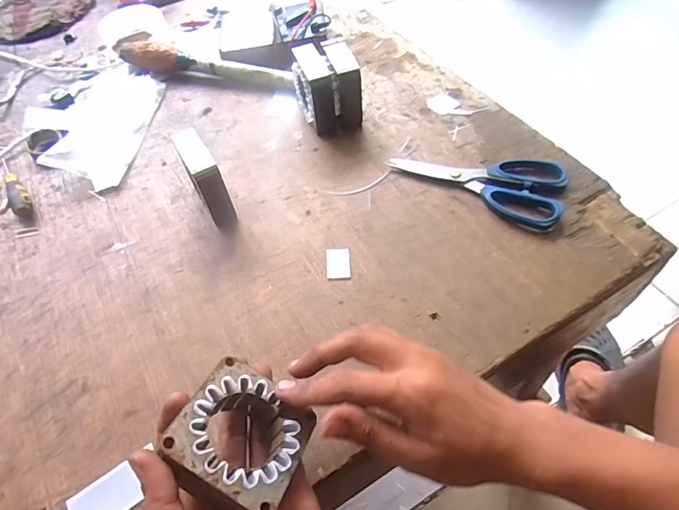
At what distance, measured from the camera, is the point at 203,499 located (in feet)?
0.862

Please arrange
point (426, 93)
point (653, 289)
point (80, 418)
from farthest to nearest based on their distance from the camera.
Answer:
point (653, 289) → point (426, 93) → point (80, 418)

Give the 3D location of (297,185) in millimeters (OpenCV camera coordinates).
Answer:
(-46, -76, 506)

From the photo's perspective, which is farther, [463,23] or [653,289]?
[463,23]

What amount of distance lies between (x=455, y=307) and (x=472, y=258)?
0.057 metres

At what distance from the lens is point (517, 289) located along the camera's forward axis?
0.410 meters

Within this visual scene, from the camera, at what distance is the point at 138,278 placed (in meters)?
0.450

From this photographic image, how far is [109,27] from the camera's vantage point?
2.247ft

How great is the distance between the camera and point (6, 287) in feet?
1.494

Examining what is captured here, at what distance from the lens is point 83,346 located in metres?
0.413

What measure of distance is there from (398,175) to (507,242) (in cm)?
13.7

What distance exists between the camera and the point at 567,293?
40.4cm

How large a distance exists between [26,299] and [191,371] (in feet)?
0.639

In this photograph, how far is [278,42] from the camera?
2.015 ft

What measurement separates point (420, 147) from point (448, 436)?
1.134ft

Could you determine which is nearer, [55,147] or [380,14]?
[55,147]

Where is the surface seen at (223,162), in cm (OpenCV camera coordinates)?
(-13.5, -10.7, 53.4)

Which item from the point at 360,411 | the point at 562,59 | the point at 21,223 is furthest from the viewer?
the point at 562,59

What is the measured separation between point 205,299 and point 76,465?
16.3 cm

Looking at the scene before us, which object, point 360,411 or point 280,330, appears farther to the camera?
point 280,330

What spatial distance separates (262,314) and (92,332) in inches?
6.18

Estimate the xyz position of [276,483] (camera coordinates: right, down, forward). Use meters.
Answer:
(-0.036, 0.130, 0.262)

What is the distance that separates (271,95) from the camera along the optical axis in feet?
2.000
